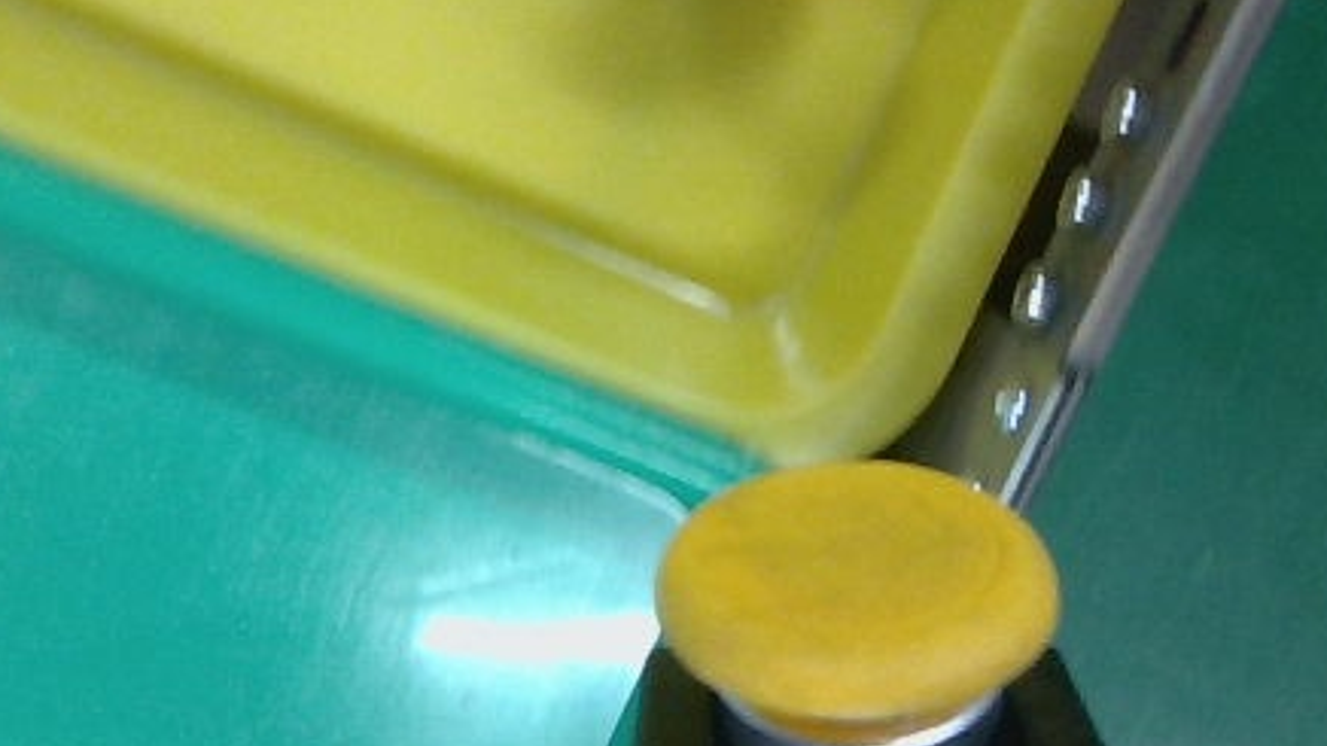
1. I need the width of the yellow button near (x=856, y=604). [cm] Leave out the unit.
3.8
